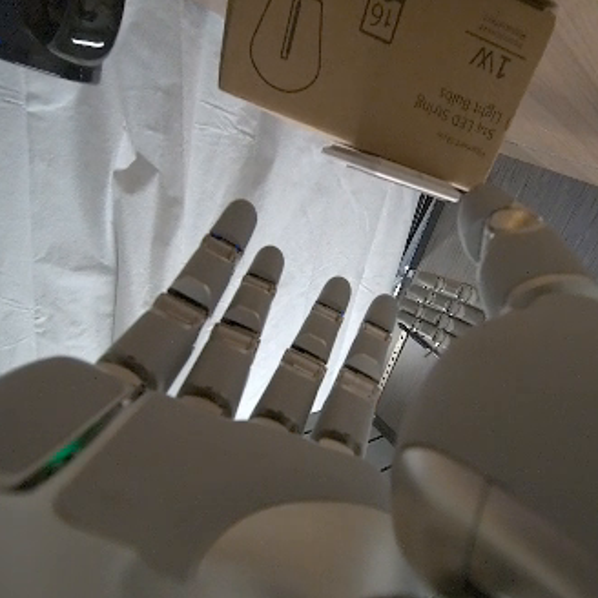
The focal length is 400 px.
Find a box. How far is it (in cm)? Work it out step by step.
Position in the image: (387, 68)
Edges: (225, 91), (524, 91)
Size in pixels = 524 − 225 = 299 px
Physical size ≈ 15.2 cm
Distance from the camera = focal length × physical size / size in pixels = 400 × 15.2 / 299 = 20.3 cm
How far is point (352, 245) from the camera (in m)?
1.063
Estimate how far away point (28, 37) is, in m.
0.187
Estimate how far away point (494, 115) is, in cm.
21.0
